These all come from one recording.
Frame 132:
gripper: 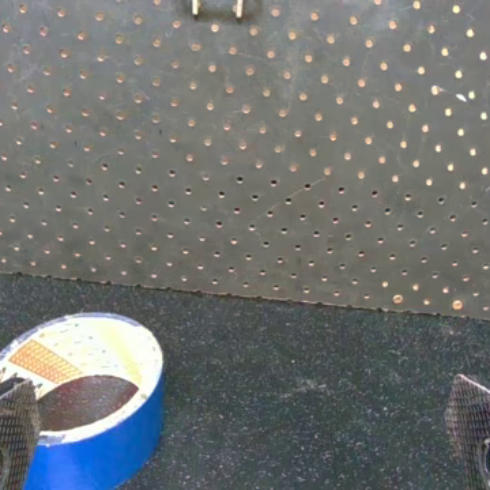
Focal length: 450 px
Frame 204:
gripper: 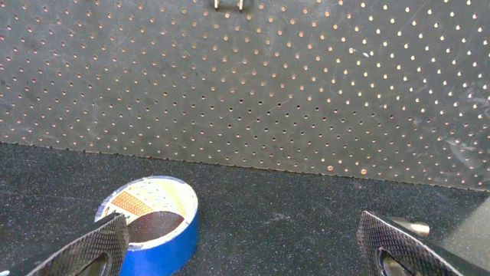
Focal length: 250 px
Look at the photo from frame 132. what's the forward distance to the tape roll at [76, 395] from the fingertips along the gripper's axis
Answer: 127 millimeters.
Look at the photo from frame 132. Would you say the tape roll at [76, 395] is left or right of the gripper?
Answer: Left.
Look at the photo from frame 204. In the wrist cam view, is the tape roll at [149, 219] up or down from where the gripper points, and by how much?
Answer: 138 millimeters down.
